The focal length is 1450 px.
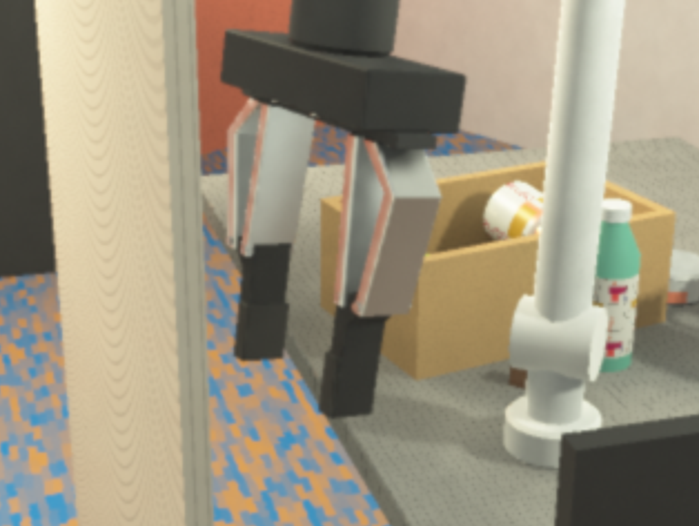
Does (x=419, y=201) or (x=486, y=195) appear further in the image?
(x=486, y=195)

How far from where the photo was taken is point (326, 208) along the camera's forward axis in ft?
4.84

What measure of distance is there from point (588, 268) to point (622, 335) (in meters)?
0.22

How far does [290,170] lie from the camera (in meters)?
0.69

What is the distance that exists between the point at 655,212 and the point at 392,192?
90.8cm

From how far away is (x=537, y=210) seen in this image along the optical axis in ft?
4.82

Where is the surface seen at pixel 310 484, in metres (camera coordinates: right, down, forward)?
(-0.074, 0.423, 2.754)

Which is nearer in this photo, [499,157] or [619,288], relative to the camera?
[619,288]

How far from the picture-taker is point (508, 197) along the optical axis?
1504 millimetres

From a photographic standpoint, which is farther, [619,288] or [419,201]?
[619,288]

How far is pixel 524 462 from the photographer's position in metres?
1.22

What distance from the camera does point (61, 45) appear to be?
5.020 ft

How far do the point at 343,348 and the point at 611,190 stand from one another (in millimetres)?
941

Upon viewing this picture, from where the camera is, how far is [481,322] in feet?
4.53

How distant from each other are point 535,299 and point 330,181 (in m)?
0.76

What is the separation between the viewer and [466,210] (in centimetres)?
156.3

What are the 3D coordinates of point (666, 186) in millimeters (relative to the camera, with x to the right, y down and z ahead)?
(419, -101, 1909)
